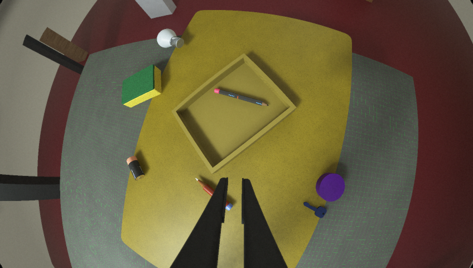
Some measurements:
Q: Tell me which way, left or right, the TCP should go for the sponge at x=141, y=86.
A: left
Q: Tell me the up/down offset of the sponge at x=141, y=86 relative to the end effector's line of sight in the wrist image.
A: 35 millimeters up
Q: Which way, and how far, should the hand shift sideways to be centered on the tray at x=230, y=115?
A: 16 millimeters to the left
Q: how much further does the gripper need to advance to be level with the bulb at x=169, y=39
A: 313 millimeters
